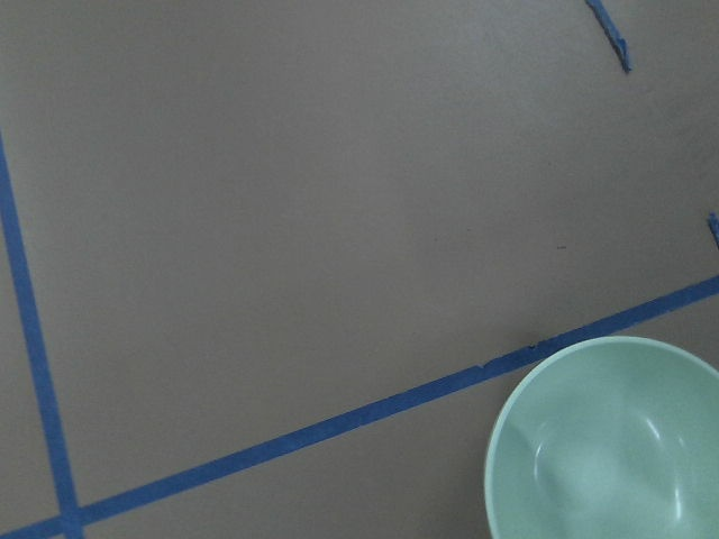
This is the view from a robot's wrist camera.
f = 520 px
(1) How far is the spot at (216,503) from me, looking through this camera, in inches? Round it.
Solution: That's 11 in.
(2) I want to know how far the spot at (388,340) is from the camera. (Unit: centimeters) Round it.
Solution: The spot at (388,340) sits about 30 cm away.
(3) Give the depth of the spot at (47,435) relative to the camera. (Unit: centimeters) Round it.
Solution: Close to 29 cm.
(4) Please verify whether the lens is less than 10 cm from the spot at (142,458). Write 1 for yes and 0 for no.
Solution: 0
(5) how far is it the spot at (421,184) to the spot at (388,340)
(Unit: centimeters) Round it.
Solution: Just about 10 cm.
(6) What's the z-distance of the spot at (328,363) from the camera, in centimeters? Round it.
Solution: About 30 cm.
